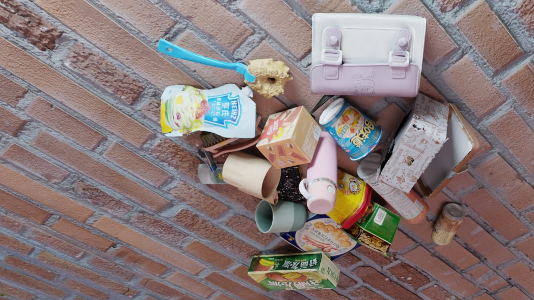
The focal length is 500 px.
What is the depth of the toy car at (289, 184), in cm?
117.0
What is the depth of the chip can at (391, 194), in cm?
119.1
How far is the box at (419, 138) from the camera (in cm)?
104.9
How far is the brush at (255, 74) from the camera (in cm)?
94.4
